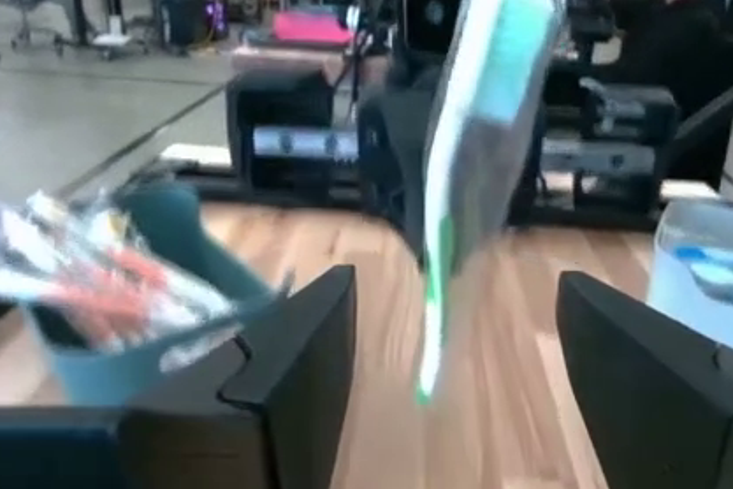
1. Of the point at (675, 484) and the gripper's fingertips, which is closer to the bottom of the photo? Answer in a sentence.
The point at (675, 484) is nearer the bottom of the photo than the gripper's fingertips.
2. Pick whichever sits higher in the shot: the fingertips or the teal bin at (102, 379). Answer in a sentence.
In the shot, the fingertips appear higher than the teal bin at (102, 379).
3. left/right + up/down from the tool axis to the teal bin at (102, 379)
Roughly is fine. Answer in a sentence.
To point right at the teal bin, I need to shift 170 millimetres to the left and 130 millimetres down.
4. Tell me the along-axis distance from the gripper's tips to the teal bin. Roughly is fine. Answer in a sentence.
Measured along the approach axis, the fingertips are short of the teal bin by 148 millimetres.
